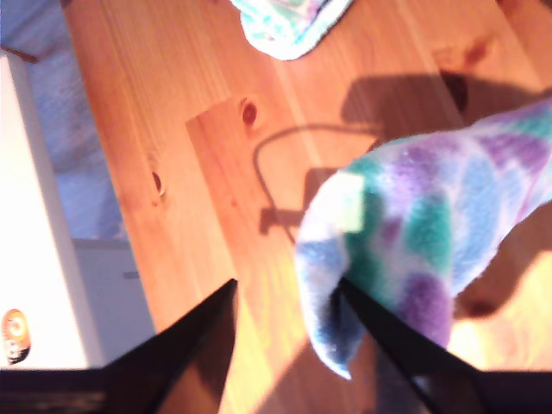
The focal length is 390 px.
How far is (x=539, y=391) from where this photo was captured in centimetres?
5.3

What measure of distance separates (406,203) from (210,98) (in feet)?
0.775

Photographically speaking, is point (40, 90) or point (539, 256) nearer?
point (539, 256)

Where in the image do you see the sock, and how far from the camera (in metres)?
(423,224), 0.120 metres

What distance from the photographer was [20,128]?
1.261ft

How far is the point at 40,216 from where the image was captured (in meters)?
0.366

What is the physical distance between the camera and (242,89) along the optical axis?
30.7 centimetres

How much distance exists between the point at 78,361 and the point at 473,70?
38.3 centimetres

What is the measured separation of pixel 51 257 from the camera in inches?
14.13

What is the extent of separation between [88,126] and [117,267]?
1.086m

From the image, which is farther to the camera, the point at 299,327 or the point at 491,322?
the point at 299,327

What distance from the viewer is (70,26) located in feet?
1.237

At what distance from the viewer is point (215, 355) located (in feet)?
0.335

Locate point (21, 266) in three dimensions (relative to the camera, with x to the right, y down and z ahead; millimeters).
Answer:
(-247, 56, 374)

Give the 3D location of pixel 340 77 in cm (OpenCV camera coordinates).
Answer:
(4.2, -9.2, 28.0)

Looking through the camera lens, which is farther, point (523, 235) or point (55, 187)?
point (55, 187)

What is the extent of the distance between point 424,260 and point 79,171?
147.2 centimetres

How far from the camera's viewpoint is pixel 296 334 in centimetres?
28.3
